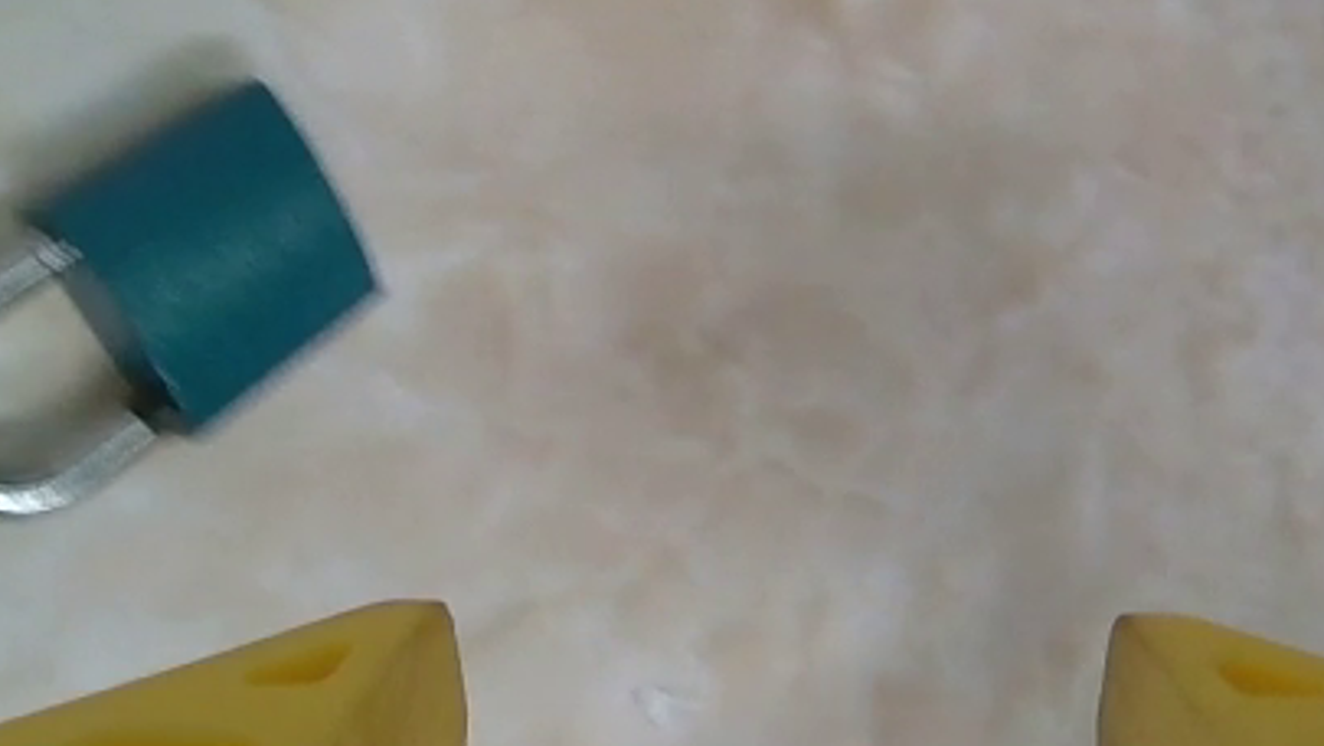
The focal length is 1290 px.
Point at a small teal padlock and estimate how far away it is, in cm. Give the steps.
Location: (210, 256)
Edges: (43, 201), (183, 430)
Apparent size = √((183 - 43)² + (430 - 201)²) = 268 px
Physical size ≈ 3.6 cm
Depth = focal length × physical size / apparent size = 1290 × 3.6 / 268 = 17.3 cm
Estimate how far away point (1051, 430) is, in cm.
37.9
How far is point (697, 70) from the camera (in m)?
0.263
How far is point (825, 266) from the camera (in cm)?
29.5
